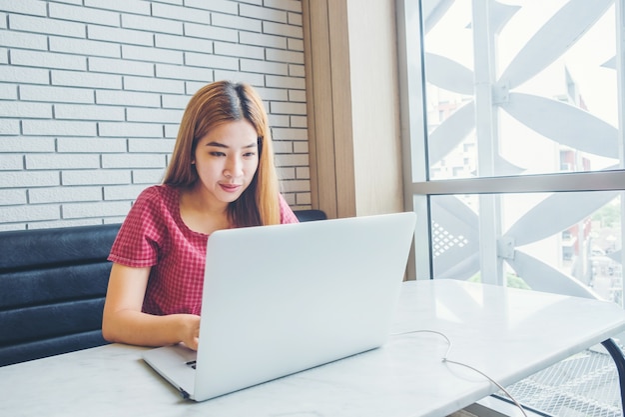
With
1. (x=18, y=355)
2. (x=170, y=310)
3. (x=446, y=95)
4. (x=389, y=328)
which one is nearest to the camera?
(x=389, y=328)

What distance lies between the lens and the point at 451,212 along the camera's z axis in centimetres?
261

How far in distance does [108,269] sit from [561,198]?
1809 millimetres

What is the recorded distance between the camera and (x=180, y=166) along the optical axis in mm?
1488

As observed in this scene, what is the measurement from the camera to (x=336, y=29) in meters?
2.61

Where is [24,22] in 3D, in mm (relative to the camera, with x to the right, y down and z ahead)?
(-1150, -741, 2049)

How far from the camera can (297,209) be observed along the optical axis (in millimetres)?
2850

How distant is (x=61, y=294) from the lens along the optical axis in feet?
6.03

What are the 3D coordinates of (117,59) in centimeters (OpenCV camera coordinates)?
(-86, -66, 227)

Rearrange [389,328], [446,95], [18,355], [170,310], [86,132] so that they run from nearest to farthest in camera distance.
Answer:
[389,328] → [170,310] → [18,355] → [86,132] → [446,95]

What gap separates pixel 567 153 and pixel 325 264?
5.22 feet

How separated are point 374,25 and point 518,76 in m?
0.78

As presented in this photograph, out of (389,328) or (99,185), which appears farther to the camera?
(99,185)

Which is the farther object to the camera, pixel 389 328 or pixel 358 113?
pixel 358 113

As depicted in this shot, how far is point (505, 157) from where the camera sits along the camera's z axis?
2330mm

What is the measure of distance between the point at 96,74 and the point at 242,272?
5.95ft

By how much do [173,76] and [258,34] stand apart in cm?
54

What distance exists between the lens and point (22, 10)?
2.04 metres

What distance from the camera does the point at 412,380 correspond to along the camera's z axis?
33.1 inches

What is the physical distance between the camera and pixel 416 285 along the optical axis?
1.59 m

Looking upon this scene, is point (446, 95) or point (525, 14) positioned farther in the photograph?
point (446, 95)

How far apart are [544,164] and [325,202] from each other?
1.12 m

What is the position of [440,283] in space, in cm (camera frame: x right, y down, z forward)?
(40, 24, 161)
